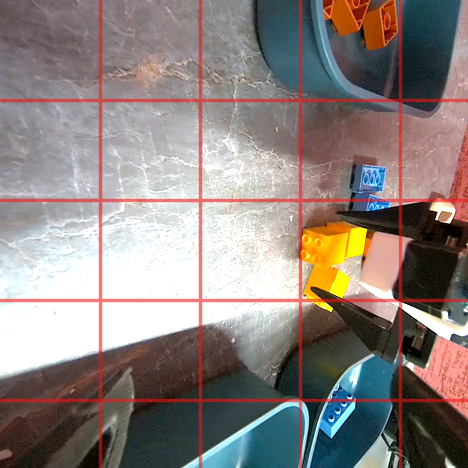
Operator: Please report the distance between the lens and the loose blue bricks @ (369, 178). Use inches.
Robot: 13.1 inches
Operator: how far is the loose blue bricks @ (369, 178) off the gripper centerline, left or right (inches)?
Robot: 5.5 inches to the right
